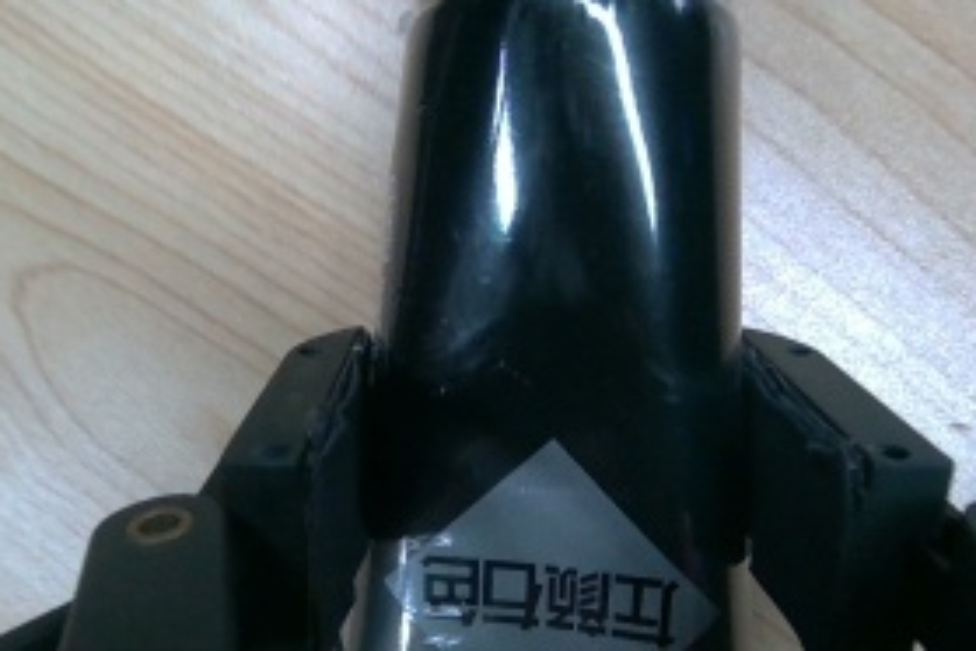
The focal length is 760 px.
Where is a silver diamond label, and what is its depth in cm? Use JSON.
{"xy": [540, 593], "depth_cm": 7.6}
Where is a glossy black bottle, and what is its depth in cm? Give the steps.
Position in the image: (561, 309)
Edge pixels: (383, 341), (736, 341)
Span in the image = 736 - 383 = 353 px
Real span ≈ 3.8 cm
Depth = focal length × real span / span in the image = 760 × 3.8 / 353 = 8.2 cm
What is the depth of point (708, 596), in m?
0.08
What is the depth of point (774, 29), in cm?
11.3
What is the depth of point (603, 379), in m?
0.08
